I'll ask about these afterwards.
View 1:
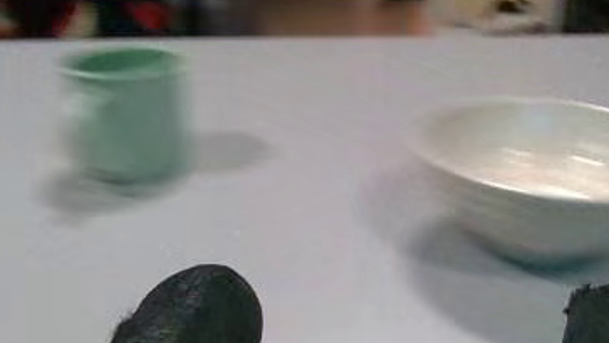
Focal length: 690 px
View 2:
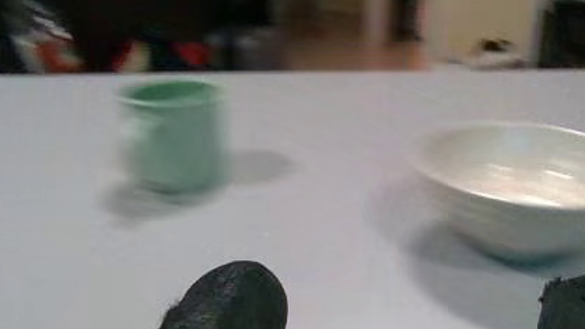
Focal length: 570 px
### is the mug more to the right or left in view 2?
left

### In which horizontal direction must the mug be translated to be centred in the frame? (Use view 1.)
right

